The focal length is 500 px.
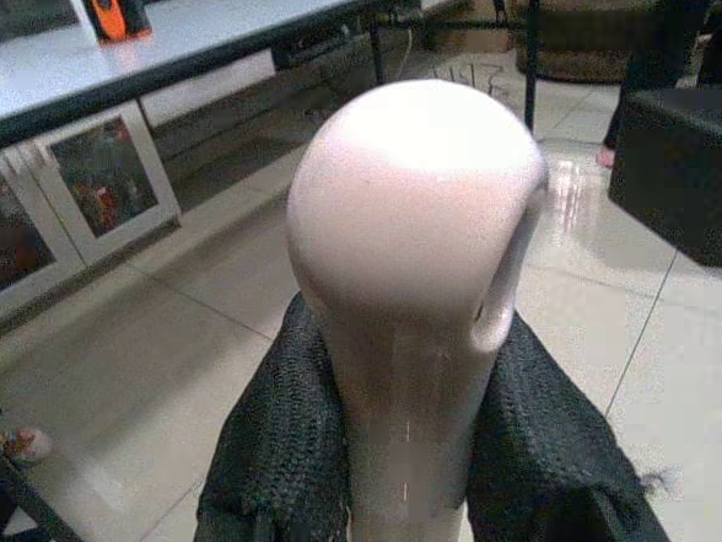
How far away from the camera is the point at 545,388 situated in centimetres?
6.6

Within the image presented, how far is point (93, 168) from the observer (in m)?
1.19

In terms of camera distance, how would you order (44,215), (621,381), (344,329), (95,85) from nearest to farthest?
1. (344,329)
2. (95,85)
3. (621,381)
4. (44,215)

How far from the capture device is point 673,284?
0.99 m

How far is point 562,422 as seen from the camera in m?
0.06

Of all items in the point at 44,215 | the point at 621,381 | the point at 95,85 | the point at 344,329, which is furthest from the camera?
the point at 44,215

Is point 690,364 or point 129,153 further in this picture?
point 129,153

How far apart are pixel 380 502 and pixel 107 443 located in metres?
0.97

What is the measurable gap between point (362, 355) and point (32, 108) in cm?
52.6

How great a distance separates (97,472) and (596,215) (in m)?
1.17

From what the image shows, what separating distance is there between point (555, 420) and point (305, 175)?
0.04 meters

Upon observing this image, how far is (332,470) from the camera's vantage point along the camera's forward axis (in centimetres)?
6.2

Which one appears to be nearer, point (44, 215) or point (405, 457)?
point (405, 457)

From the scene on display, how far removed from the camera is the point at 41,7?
1060mm

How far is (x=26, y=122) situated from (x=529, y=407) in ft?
1.76

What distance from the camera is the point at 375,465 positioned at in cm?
6.9

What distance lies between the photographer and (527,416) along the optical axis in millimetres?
63

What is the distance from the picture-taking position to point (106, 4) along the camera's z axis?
65.6 cm

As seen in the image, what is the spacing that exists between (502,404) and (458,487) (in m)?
0.02

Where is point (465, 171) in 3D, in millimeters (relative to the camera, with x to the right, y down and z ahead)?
(12, -11, 57)

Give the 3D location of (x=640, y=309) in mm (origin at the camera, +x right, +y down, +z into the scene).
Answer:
(529, 72, 953)

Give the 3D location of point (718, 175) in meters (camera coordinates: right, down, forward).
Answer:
(0.655, -0.175, 0.917)

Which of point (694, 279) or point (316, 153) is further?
point (694, 279)
